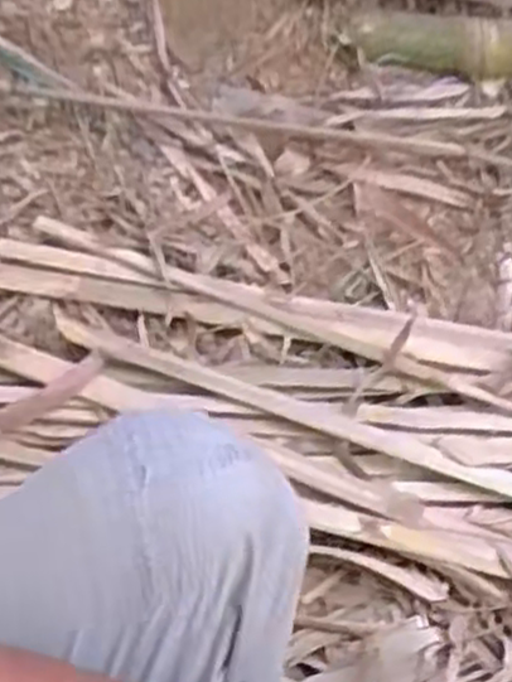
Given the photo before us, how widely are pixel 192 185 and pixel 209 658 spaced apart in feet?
2.238

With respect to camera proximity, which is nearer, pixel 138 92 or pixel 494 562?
pixel 494 562

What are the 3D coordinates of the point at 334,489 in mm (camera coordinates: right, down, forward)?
(72, 137, 853)

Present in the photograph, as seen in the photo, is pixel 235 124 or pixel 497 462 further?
pixel 235 124

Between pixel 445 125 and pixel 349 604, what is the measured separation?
0.575 meters

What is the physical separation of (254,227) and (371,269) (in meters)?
0.130

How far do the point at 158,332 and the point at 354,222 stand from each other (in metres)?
0.261

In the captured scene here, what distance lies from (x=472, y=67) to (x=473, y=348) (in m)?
0.350

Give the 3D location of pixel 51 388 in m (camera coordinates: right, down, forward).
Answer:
(-0.178, 0.043, 0.843)

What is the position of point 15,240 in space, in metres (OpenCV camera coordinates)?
(-0.224, -0.092, 0.924)

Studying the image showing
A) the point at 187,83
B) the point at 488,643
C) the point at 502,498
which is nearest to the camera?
the point at 488,643

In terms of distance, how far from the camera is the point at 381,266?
1.016 metres

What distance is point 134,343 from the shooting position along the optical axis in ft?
2.920

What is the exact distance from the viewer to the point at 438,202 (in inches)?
42.34

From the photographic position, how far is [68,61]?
1.076m

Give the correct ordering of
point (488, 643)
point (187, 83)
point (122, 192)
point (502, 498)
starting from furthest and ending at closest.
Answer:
point (187, 83)
point (122, 192)
point (502, 498)
point (488, 643)

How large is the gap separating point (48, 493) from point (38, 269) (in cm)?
51.2

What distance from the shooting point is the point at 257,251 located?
986mm

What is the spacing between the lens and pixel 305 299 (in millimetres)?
971

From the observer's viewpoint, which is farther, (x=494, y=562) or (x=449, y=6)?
(x=449, y=6)

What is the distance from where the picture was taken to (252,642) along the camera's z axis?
437 millimetres

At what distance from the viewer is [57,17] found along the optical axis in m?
1.093

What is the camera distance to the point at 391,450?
35.09 inches
